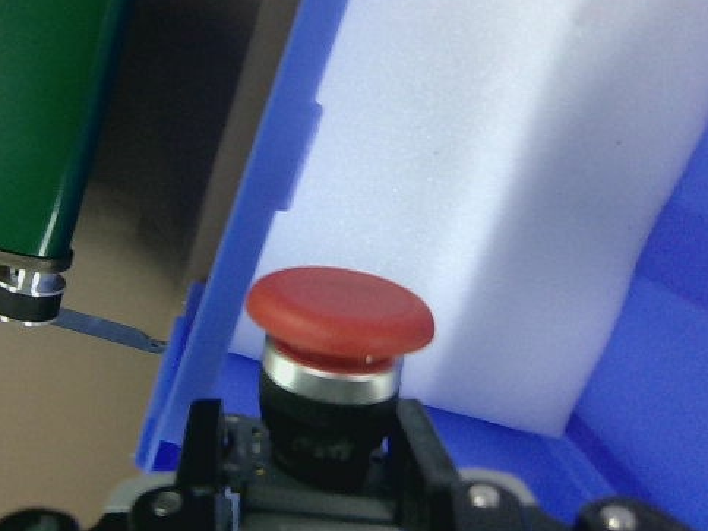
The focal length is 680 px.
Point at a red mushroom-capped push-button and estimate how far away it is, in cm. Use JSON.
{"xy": [340, 315], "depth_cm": 14.5}
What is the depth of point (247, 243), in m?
0.193
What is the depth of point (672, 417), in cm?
27.0
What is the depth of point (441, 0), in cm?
28.1
